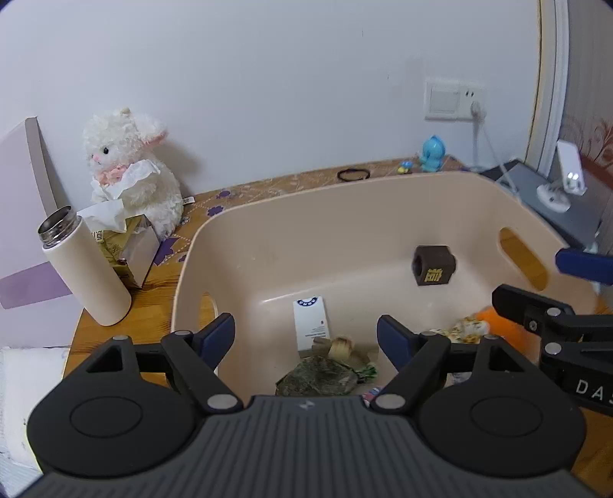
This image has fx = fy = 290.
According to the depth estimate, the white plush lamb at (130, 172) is 0.36 m from the camera.
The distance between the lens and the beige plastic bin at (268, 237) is 0.27 m.
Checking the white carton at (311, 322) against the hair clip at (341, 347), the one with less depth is the hair clip.
